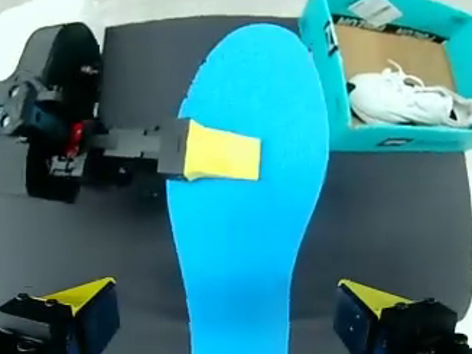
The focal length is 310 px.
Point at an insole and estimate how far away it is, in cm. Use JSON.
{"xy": [241, 227], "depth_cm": 15.9}
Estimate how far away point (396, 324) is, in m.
0.071
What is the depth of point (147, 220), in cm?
51.5
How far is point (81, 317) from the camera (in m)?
0.082
